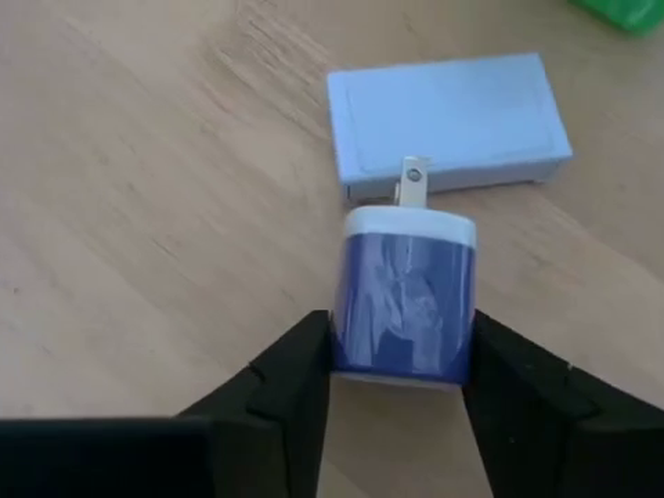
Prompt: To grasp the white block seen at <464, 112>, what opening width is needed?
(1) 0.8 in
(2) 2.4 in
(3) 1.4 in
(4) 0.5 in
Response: 3

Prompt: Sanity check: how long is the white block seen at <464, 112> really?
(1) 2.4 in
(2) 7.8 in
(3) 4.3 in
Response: 1

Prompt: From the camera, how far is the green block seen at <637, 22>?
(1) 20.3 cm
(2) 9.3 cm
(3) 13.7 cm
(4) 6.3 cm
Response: 3

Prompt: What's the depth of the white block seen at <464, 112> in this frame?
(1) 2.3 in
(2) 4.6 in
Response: 2

